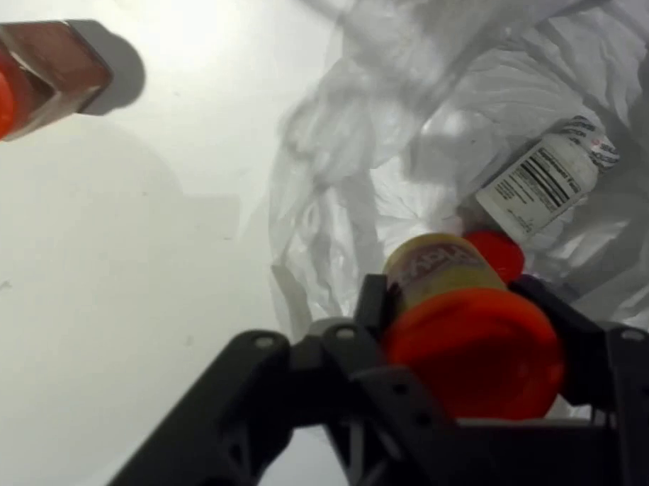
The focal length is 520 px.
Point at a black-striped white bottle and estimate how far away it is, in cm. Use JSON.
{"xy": [541, 182], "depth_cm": 32.4}
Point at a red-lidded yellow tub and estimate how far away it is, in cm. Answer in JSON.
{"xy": [469, 330], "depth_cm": 12.8}
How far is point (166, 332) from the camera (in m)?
0.400
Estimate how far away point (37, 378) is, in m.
0.409
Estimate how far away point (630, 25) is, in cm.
31.8
